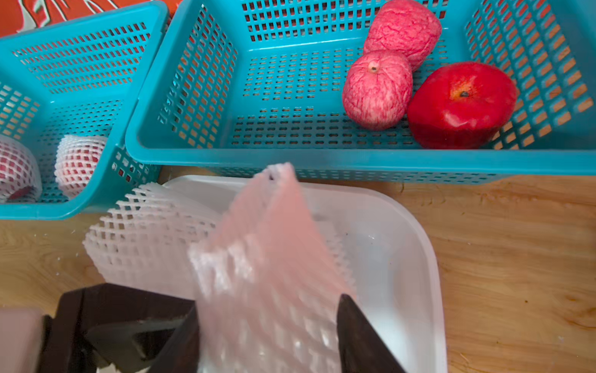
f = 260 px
### What is the depth value of the point at (574, 125) (mm)? No need to be exact. Use a full sentence.
In camera coordinates, the point at (574, 125) has a depth of 180 millimeters.

### How far off is the white tray at (413, 226) from whoever took this picture (mm)? No need to be exact. Use a full sentence.
By my estimate, the white tray at (413, 226) is 185 millimeters from the camera.

### What's the depth of the point at (40, 266) in this frame (mm)? No need to be exact. Use a full sentence.
In this image, the depth of the point at (40, 266) is roughly 304 millimeters.

### How far does the point at (47, 210) lie from the point of view of this shot (mm)? No need to be exact. Use a full sentence.
The camera's distance to the point at (47, 210) comes out to 199 millimeters.

### is the point at (576, 370) nearer to camera compared to the point at (83, 231)
Yep

### Tell me how far into the scene the point at (529, 288) sits, measured from the camera. [mm] No need to be exact. Use a full sentence.
The z-distance from the camera to the point at (529, 288) is 220 millimeters.

### From where this photo was taken, how far away is the point at (389, 312) (mm)? No need to be exact. Use a full sentence.
The distance from the camera to the point at (389, 312) is 224 millimeters.

